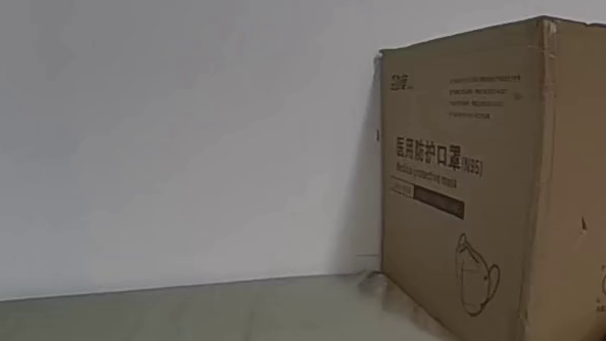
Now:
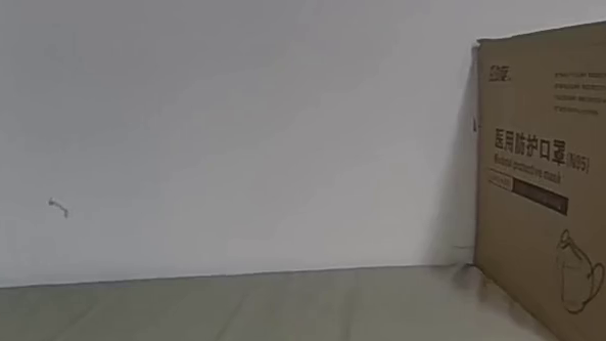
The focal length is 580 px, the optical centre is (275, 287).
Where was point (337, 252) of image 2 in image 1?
[243, 264]
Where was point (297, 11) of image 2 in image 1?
[199, 26]
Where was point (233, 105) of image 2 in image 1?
[136, 121]
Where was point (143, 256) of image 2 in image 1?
[51, 274]
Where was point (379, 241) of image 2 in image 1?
[285, 252]
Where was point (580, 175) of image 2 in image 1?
[474, 179]
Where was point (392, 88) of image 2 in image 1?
[294, 100]
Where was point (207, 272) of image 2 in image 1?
[115, 288]
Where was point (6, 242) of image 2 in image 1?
out of view
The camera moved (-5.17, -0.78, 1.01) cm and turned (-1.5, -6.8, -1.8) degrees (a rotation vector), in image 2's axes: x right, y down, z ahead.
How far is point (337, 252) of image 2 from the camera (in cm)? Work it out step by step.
Match in image 1: (243, 264)
Lens distortion: small
Corrected for the turn = (243, 264) rotated by (1.5, 6.8, 1.8) degrees = (313, 249)
Parallax in x = 313 − 337 = -24 px
Pixels from centre = 313 − 275 = 38 px
Depth = (focal length × move right − pixels from centre × move ahead) / parallax = (580 × (-5.17) − 38 × 1.01) / (-24) = (-2998.6 − 38.38) / (-24) = -3036.98 / (-24) = 126.5 cm
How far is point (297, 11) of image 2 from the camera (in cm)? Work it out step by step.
Match in image 1: (199, 26)
Lens distortion: too large to triangulate
Depth by eye ≈ 111.3 cm
